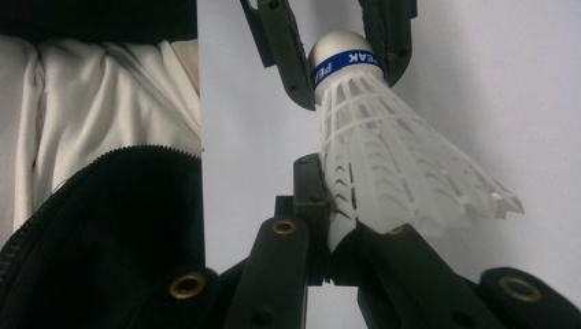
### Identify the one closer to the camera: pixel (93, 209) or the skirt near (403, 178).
the skirt near (403, 178)

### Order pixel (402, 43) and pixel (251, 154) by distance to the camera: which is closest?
pixel (402, 43)

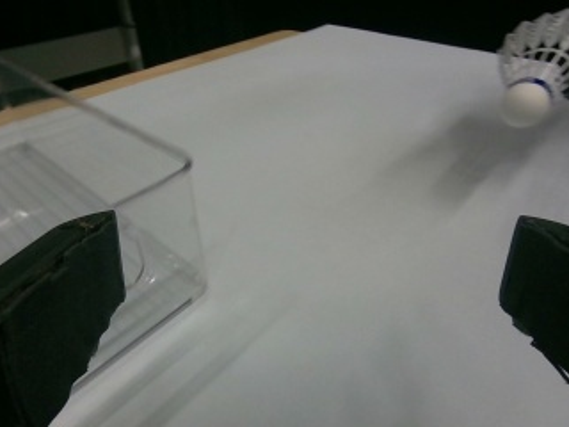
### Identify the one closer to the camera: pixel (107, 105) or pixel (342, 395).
pixel (342, 395)

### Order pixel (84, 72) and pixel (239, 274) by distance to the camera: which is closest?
pixel (239, 274)

